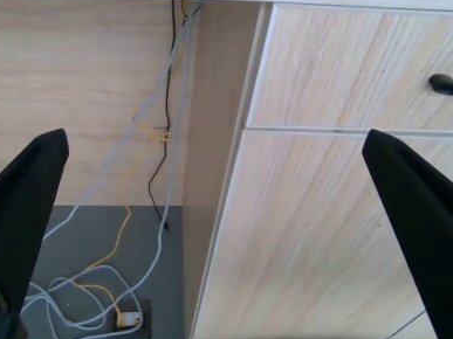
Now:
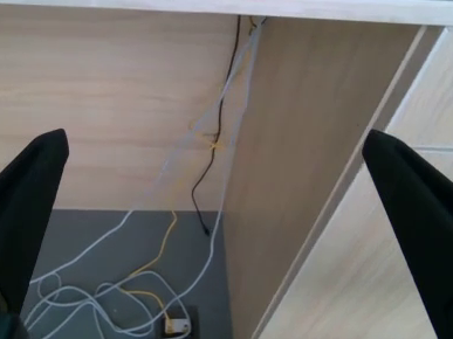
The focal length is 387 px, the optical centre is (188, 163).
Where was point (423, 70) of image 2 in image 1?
[266, 49]
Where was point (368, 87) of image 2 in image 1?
[237, 69]
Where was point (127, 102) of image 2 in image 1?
[72, 95]
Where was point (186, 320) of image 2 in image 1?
[138, 314]
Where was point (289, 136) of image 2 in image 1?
[207, 125]
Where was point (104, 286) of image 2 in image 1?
[58, 281]
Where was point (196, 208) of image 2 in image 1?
[152, 203]
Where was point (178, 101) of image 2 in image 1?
[123, 94]
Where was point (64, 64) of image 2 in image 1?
[5, 58]
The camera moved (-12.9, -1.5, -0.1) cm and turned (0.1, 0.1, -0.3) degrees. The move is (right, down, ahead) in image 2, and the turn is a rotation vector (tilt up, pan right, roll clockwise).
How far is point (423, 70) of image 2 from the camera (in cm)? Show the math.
Match in image 1: (266, 49)
Lens distortion: small
With the camera's turn undone = (266, 49) rotated by (-0.1, -0.1, 0.3) degrees = (266, 50)
Parallax in x = 266 - 423 = -157 px
Pixels from centre = 266 - 188 = 78 px
Depth = (focal length × move right - pixels from centre × move ahead) / parallax = (387 × (-12.9) - 78 × (-0.1)) / (-157) = (-4992.3 - (-7.8)) / (-157) = -4984.5 / (-157) = 31.7 cm
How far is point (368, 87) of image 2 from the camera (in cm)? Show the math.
Match in image 1: (237, 69)
Lens distortion: small
With the camera's turn undone = (237, 69) rotated by (-0.1, -0.1, 0.3) degrees = (237, 70)
Parallax in x = 237 - 368 = -131 px
Pixels from centre = 237 - 188 = 49 px
Depth = (focal length × move right - pixels from centre × move ahead) / parallax = (387 × (-12.9) - 49 × (-0.1)) / (-131) = (-4992.3 - (-4.9)) / (-131) = -4987.4 / (-131) = 38.1 cm
